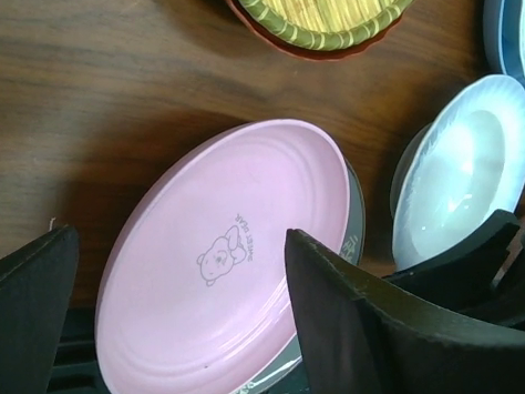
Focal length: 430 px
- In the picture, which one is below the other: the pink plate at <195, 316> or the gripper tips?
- the pink plate at <195, 316>
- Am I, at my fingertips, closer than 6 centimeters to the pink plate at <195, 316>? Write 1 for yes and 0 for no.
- 0
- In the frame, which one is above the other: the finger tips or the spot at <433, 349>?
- the finger tips
